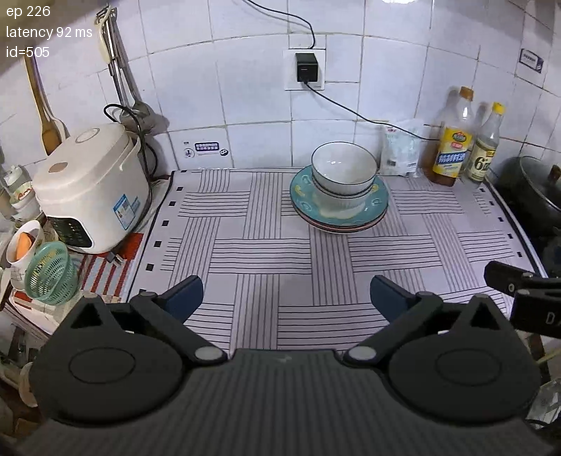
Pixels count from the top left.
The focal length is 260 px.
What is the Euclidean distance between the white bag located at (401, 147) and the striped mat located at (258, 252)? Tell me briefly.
39.3 centimetres

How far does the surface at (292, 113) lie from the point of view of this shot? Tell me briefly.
55.5 centimetres or so.

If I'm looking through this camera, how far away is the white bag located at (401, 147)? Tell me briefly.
Estimated at 54.5 centimetres.

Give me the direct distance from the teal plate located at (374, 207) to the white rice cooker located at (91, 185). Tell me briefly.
Roughly 53.9 centimetres in a straight line.

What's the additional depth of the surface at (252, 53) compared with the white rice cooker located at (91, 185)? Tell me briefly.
7.1 centimetres farther.

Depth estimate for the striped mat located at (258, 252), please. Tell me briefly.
47.1 centimetres, roughly.

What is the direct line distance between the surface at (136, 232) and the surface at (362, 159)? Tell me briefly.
roughly 49.5 centimetres

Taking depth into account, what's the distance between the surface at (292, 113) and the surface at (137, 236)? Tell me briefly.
Looks like 43.5 centimetres.

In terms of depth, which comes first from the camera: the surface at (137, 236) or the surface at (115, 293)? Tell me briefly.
The closer one is the surface at (115, 293).

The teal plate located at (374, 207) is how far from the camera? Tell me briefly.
The depth is 48.9 centimetres.

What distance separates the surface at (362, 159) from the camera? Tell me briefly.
Depth: 46.2 centimetres.

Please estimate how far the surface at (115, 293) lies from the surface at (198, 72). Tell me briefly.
My estimate is 48.0 centimetres.

